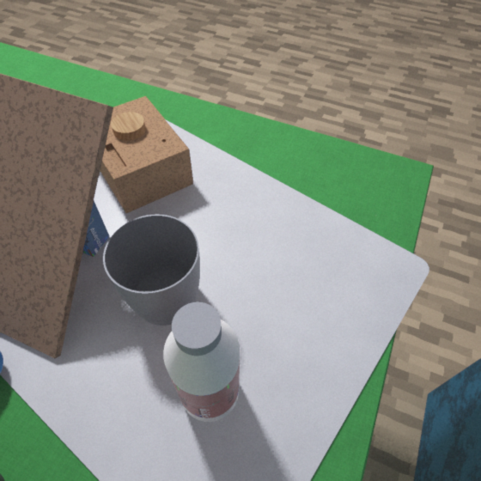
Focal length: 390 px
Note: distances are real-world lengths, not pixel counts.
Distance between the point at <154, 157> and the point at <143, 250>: 117 mm
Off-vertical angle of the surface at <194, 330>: 90°
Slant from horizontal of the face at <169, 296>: 88°
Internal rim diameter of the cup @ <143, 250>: 80 mm
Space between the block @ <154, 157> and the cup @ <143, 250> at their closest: 87 mm
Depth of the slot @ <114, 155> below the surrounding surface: 7 mm
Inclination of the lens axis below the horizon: 54°
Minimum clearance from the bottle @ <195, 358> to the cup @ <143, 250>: 39 mm
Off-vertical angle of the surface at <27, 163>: 44°
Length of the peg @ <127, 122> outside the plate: 11 mm
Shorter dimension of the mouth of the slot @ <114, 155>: 10 mm
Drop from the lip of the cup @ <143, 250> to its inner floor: 82 mm
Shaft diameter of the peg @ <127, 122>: 39 mm
